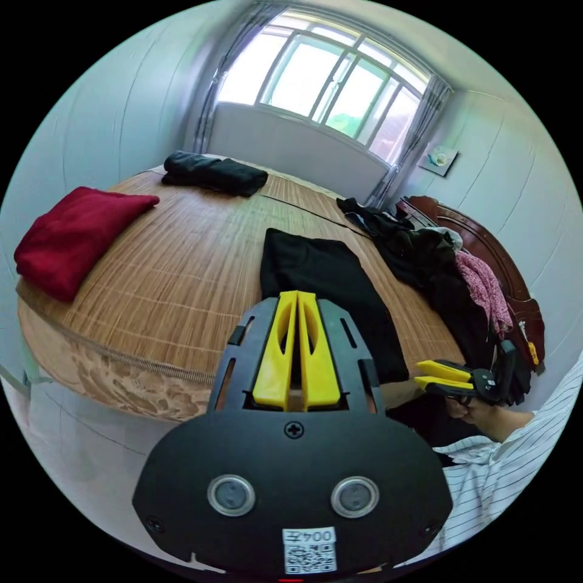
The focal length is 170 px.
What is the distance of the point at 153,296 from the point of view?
24.3 cm

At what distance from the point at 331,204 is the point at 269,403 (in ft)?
4.272

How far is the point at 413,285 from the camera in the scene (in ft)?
2.441

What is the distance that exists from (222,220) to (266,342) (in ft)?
1.704

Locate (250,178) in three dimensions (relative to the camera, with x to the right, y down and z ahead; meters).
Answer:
(-0.207, -0.545, 0.667)

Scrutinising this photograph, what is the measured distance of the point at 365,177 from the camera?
2023 millimetres

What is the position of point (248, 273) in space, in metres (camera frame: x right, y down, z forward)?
(-0.105, -0.051, 0.372)

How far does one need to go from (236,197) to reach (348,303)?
0.627 metres

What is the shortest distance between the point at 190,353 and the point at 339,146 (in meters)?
2.660

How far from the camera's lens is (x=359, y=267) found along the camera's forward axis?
0.545 m

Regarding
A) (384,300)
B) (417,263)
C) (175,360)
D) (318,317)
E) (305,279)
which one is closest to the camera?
(318,317)

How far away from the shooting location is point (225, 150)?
162.3cm

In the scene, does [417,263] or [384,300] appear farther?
[417,263]

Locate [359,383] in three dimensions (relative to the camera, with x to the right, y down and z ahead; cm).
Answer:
(2.7, 3.7, 6.5)

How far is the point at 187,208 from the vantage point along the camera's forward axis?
1.510ft

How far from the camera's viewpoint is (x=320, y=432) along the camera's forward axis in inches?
1.77

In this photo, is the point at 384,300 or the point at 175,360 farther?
the point at 384,300

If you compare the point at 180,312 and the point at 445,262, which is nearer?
the point at 180,312

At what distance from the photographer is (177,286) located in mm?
278

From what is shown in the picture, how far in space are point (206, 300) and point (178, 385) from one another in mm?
153

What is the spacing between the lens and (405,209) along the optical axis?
1.807m

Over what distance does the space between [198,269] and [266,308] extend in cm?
29.5

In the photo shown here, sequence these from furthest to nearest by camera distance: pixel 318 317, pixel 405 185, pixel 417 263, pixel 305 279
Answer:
pixel 405 185 → pixel 417 263 → pixel 305 279 → pixel 318 317
